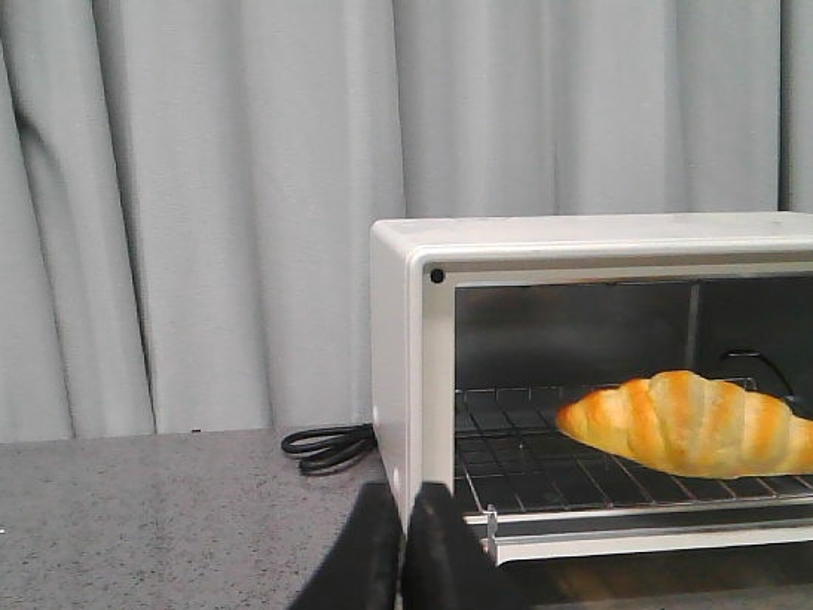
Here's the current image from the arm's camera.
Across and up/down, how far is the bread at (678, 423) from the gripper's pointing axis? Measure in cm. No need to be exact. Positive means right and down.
15, 12
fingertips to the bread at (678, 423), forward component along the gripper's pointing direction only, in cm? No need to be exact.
26
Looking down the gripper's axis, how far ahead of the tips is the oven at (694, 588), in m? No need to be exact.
0.26
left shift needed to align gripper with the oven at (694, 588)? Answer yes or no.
no
